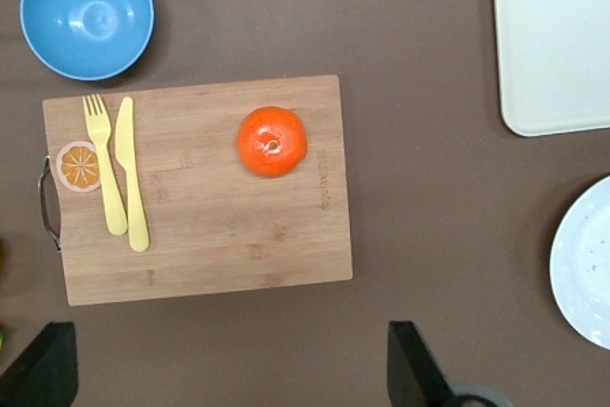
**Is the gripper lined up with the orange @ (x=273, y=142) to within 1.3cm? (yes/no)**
no

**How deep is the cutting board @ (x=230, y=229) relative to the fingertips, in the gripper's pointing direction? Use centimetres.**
around 43.1cm

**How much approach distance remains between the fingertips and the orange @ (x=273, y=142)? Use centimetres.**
around 37.6cm

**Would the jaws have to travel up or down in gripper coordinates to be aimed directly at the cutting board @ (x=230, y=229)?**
down

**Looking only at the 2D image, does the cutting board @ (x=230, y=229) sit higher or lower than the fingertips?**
higher

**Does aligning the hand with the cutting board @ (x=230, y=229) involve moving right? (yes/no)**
no

